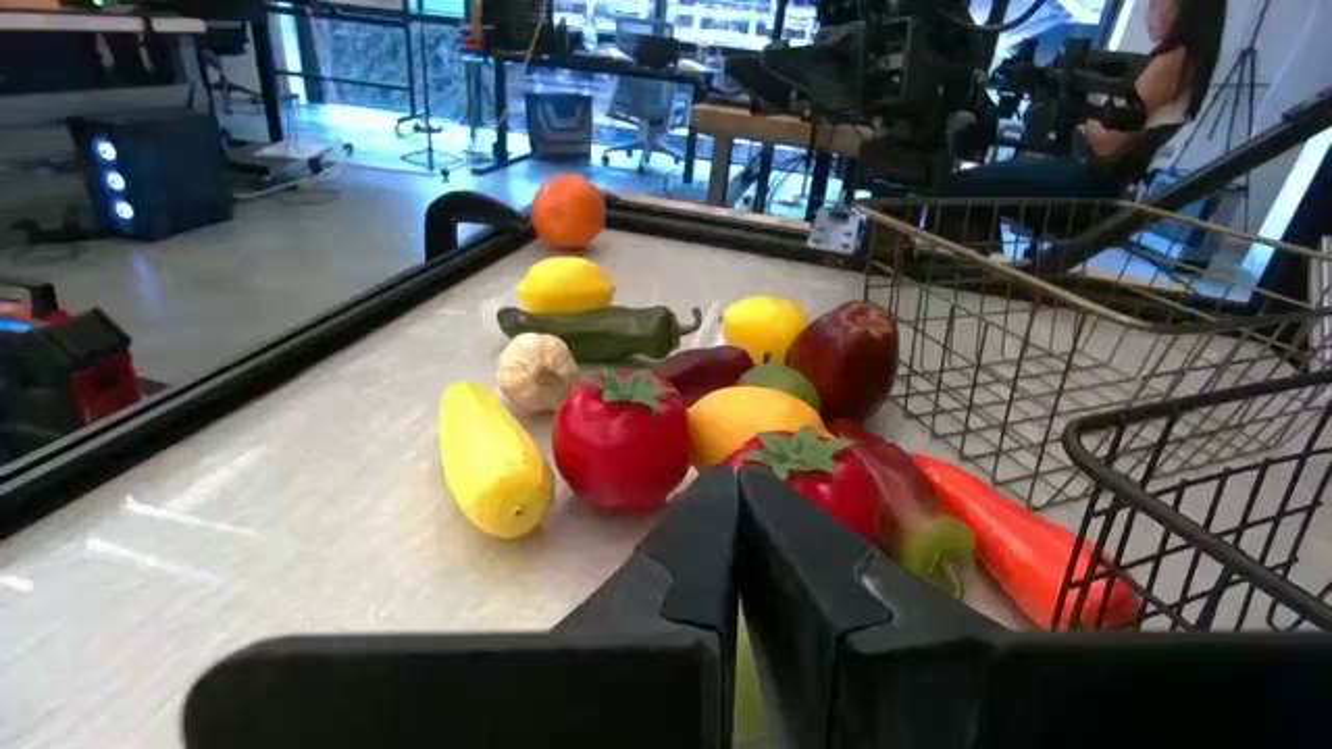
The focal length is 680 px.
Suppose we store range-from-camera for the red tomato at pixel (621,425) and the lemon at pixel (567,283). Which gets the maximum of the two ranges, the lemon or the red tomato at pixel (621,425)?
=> the lemon
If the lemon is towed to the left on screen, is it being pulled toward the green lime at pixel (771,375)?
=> no
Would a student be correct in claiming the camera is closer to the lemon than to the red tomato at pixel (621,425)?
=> no
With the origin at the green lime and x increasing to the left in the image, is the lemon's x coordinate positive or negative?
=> positive
